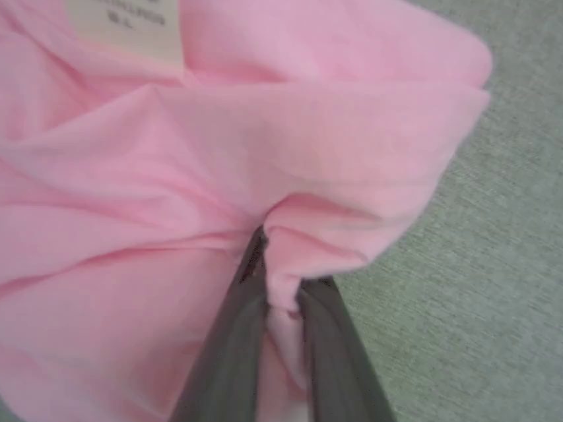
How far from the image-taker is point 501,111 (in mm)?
108

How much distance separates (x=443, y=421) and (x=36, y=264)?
141 millimetres

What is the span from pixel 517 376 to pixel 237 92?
0.13m

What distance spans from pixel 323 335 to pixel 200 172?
60mm

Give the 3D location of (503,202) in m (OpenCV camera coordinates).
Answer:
(0.073, -0.003, 0.108)

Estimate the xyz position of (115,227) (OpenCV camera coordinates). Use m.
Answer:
(-0.052, 0.005, 0.100)

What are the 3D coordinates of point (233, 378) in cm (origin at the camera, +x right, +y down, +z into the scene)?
(-0.9, 3.0, 5.8)

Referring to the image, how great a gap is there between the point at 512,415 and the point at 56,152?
17.2 centimetres

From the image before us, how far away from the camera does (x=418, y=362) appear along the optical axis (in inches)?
4.24

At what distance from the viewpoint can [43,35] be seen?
3.82 inches

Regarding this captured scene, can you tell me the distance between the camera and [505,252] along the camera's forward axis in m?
0.11

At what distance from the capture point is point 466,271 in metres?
0.11

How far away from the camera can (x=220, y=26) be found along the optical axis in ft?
0.32

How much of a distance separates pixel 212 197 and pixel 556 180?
4.47 inches

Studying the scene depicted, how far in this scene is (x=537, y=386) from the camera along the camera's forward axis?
112mm

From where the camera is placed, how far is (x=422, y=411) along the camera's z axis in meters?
0.11

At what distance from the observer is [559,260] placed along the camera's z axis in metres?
0.11
